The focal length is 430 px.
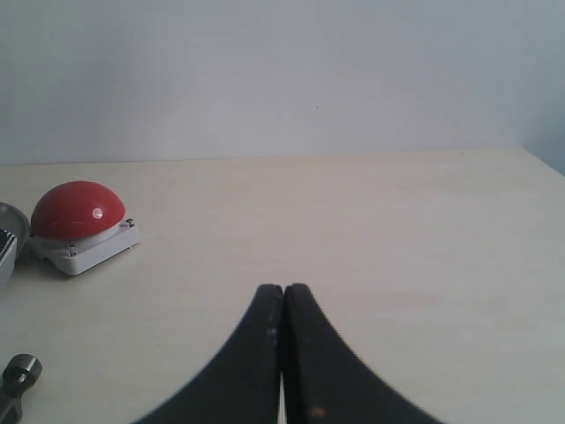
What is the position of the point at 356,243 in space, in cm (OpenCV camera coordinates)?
(8.5, 5.4, 48.8)

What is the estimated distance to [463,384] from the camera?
1.075ft

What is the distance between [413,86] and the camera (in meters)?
0.653

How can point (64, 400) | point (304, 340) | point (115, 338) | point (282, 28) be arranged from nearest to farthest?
point (304, 340) < point (64, 400) < point (115, 338) < point (282, 28)

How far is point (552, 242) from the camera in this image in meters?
0.487

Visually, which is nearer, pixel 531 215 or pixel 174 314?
pixel 174 314

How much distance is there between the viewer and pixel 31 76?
2.038ft

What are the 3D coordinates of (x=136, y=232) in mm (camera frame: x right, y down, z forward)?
(-161, 42, 488)

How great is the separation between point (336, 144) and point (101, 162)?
1.234ft

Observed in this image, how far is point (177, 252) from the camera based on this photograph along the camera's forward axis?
47.8 cm

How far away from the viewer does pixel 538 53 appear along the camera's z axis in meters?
0.636

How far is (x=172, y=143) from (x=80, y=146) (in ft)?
0.461

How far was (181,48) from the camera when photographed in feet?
1.998

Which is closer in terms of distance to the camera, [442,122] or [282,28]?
[282,28]

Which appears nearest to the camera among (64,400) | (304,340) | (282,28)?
(304,340)

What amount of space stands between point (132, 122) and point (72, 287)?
309 millimetres

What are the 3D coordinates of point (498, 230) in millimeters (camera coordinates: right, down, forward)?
(252, 40, 508)

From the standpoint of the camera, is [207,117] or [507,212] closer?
[507,212]

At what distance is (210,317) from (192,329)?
0.020m

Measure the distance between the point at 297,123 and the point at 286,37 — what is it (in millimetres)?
128

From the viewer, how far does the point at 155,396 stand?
12.68 inches

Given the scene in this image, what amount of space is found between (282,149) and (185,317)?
36.9 cm

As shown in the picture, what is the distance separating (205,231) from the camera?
0.513m
